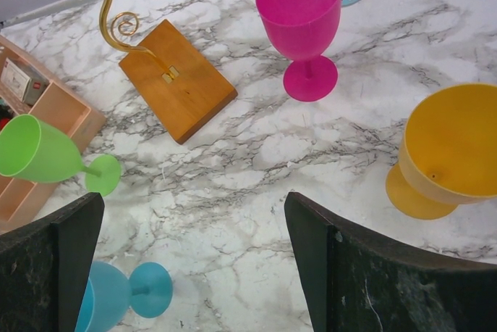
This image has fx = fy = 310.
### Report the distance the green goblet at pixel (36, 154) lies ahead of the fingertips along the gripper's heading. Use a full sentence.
The along-axis distance from the fingertips to the green goblet at pixel (36, 154) works out to 166 mm.

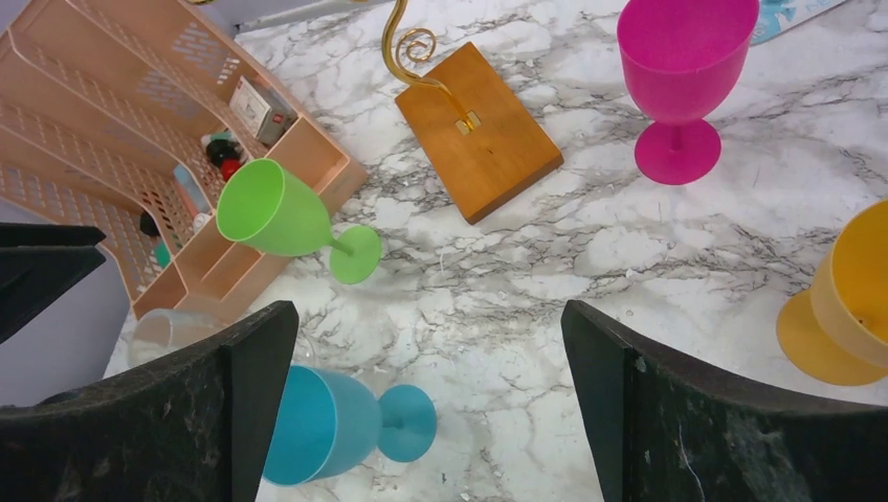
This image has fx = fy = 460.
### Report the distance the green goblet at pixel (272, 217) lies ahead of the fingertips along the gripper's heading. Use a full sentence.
The along-axis distance from the fingertips to the green goblet at pixel (272, 217) works out to 196 mm.

